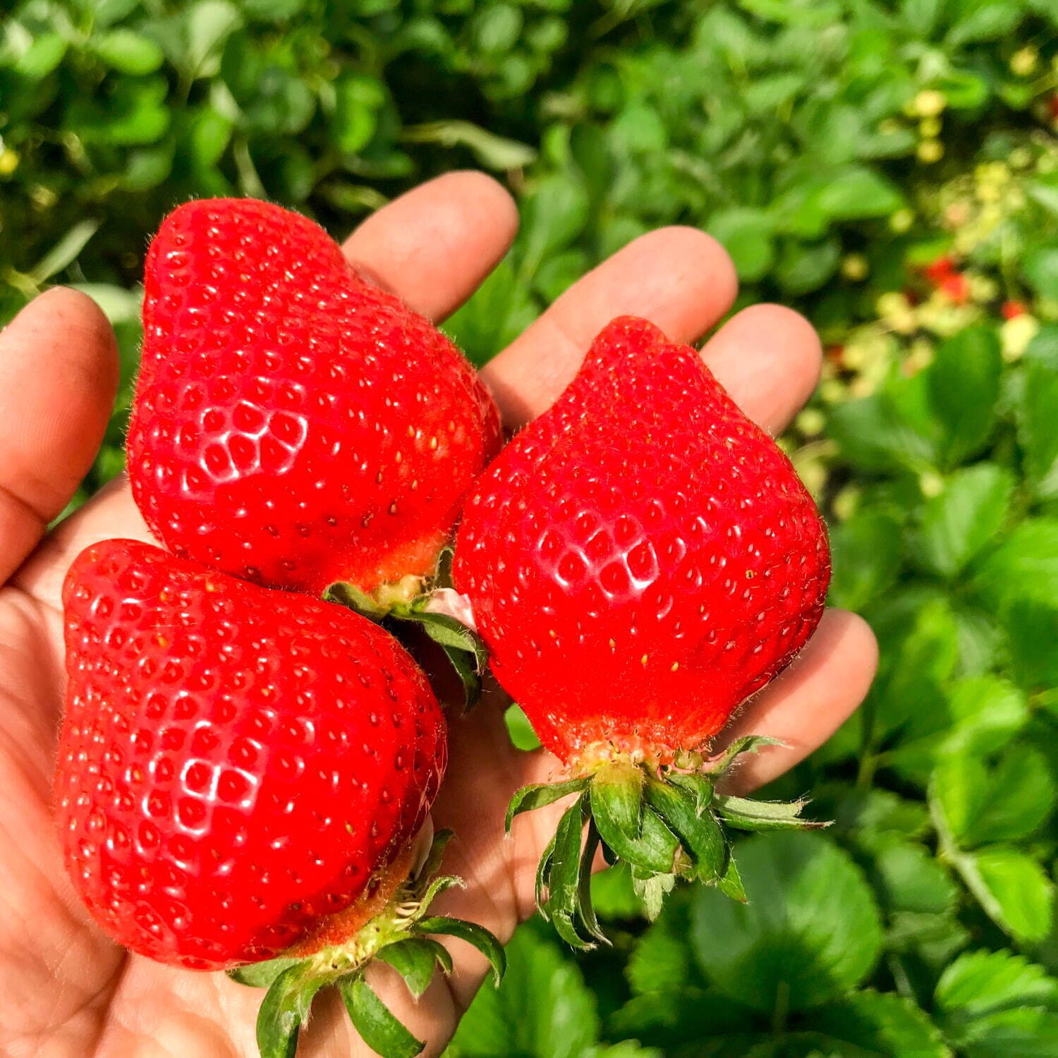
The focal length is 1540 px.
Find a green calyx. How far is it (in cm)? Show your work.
Position in the image: (647, 834)
Edge pixels: (539, 865), (805, 802)
Size in pixels = sqrt((805 - 539)**2 + (865 - 802)**2) = 273 px
Real size ~ 3.6 cm
Depth = focal length * real size / size in pixels = 1540 * 3.6 / 273 = 20.3 cm
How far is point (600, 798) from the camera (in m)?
0.205
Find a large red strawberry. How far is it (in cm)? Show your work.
Position in the image: (639, 597)
Edge pixels: (592, 931), (643, 321)
Size in pixels = sqrt((643 - 592)**2 + (931 - 321)**2) = 612 px
Real size ~ 8.3 cm
Depth = focal length * real size / size in pixels = 1540 * 8.3 / 612 = 20.9 cm
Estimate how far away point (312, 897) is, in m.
0.196
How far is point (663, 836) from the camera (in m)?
0.199
